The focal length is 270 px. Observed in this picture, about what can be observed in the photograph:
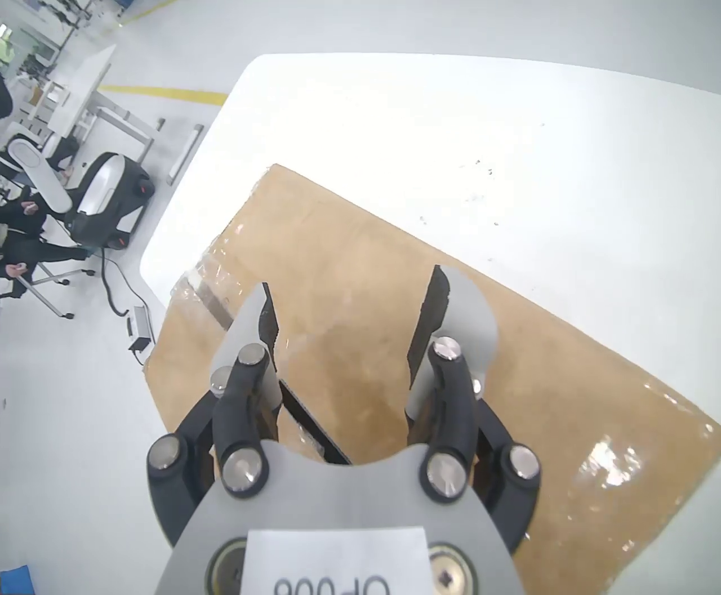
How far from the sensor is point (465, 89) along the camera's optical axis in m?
0.335

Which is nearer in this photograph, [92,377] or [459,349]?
[459,349]

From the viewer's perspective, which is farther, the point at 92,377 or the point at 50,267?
the point at 50,267

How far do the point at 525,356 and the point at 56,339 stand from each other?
3.264 meters

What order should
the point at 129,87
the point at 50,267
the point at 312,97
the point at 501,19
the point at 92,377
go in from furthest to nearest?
the point at 129,87 > the point at 50,267 > the point at 92,377 > the point at 501,19 > the point at 312,97

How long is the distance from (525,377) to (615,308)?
7.81 inches

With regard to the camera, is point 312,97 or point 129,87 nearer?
point 312,97

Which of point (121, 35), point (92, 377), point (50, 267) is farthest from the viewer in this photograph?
point (121, 35)

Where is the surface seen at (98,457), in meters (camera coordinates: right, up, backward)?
(-1.500, -1.002, -1.556)

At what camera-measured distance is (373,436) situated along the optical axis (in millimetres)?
140

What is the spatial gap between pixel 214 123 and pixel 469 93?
56.8 centimetres

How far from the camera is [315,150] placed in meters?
0.444

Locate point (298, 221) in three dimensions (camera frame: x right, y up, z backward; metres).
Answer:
(-0.037, 0.052, -0.203)

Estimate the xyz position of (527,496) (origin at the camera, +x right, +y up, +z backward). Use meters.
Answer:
(0.044, -0.049, -0.061)

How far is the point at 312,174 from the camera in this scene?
437mm

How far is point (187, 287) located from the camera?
250 mm

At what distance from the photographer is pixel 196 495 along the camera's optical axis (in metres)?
0.063

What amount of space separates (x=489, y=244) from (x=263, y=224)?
9.26 inches

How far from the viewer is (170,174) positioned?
1898 millimetres

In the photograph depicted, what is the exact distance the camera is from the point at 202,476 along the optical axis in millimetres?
70

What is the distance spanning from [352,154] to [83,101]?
6.361ft

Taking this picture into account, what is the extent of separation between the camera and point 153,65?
2.703m

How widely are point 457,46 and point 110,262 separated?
104.32 inches
